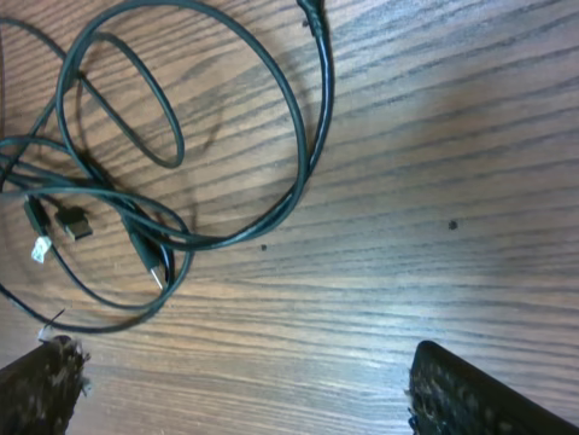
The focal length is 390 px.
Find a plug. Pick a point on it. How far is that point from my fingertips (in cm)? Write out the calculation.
Where the fingertips would meet: pixel (251, 359), depth ≈ 9.5 cm
Plug: pixel (71, 221), depth ≈ 25.6 cm
Forward = object depth − fingertip depth = 25.6 − 9.5 = 16.1 cm
Right of the fingertips ≈ -11.8 cm
Down from the fingertips ≈ -3.1 cm
Total distance = √(forward² + right² + down²) = √(16.1² + (-11.8)² + (-3.1)²) = 20.2 cm
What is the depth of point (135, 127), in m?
0.22
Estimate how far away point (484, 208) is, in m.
0.17
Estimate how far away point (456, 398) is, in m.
0.08
